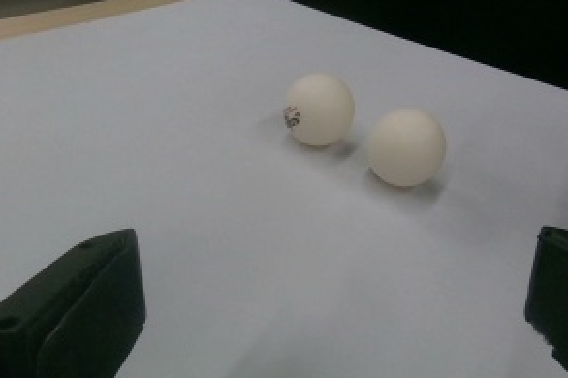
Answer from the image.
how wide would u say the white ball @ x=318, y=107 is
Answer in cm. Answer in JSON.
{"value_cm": 3.6}

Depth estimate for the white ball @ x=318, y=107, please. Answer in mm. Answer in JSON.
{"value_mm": 221}

